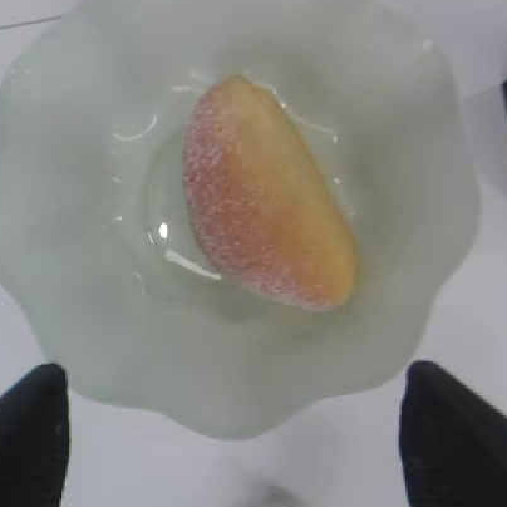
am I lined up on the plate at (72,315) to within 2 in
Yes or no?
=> No
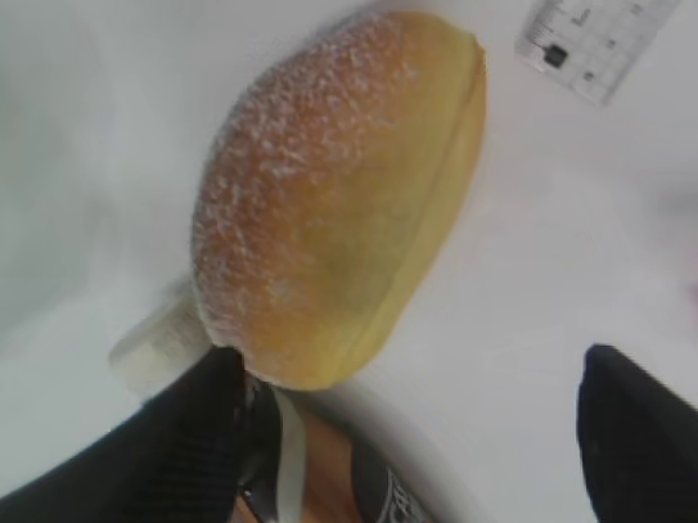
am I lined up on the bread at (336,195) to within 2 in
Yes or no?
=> Yes
